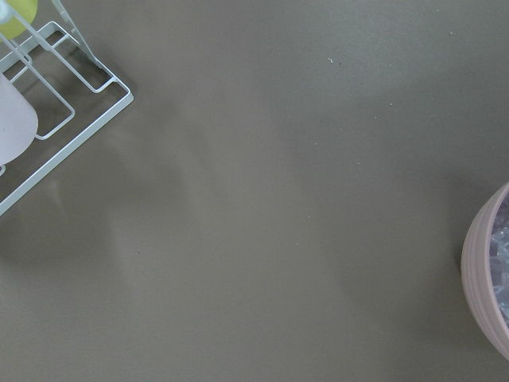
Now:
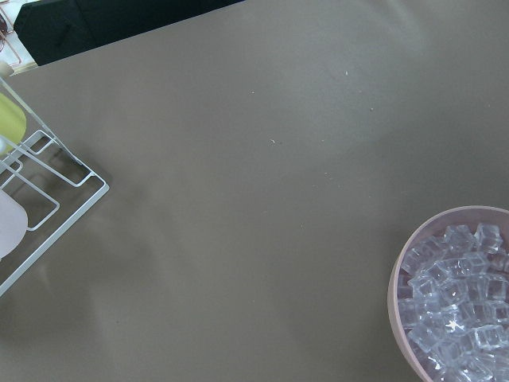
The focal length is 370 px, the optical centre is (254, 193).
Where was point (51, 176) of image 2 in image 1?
[66, 78]
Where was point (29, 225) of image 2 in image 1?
[39, 133]
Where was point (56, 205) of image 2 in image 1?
[71, 113]
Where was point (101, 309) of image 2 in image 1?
[121, 237]
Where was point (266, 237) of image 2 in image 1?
[316, 172]
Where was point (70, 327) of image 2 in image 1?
[84, 254]
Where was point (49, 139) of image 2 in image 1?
[64, 34]
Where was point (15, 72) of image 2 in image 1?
out of view
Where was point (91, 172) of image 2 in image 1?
[113, 77]
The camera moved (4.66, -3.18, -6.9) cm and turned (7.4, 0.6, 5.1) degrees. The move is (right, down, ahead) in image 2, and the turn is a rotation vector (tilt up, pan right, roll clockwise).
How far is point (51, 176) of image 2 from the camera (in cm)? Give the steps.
Same point in image 1: (66, 78)
Lens distortion: small
Corrected for the turn = (66, 78) rotated by (-7.4, -0.6, -5.1) degrees = (59, 145)
Shift in y = 145 - 176 = -31 px
Pixels from centre = 145 - 193 = -48 px
Depth = (focal length * move down - pixels from centre * move ahead) / shift = (370 * (-3.18) - (-48) * (-6.9)) / (-31) = (-1176.6 - 331.2) / (-31) = -1507.8 / (-31) = 48.6 cm
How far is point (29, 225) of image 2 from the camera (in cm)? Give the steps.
Same point in image 1: (39, 133)
Lens distortion: small
Corrected for the turn = (39, 133) rotated by (-7.4, -0.6, -5.1) degrees = (33, 200)
Shift in y = 200 - 225 = -25 px
Pixels from centre = 200 - 193 = 7 px
Depth = (focal length * move down - pixels from centre * move ahead) / shift = (370 * (-3.18) - 7 * (-6.9)) / (-25) = (-1176.6 - (-48.3)) / (-25) = -1128.3 / (-25) = 45.1 cm
